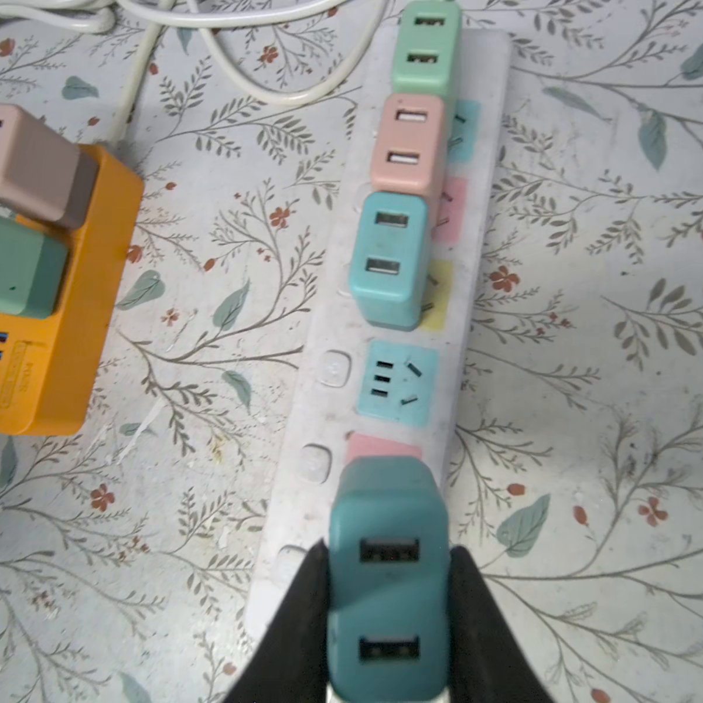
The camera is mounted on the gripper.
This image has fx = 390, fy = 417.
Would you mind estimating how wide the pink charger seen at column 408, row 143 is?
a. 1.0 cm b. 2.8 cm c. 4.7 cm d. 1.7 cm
b.
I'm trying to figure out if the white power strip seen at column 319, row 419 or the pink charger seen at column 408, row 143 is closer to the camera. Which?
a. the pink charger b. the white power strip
a.
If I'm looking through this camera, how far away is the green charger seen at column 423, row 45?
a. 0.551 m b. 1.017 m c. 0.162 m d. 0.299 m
c.
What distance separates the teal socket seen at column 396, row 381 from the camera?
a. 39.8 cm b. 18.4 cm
b.
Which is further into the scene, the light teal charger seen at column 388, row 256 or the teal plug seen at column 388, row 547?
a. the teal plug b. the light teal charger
b.
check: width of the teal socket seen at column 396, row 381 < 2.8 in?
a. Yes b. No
a.
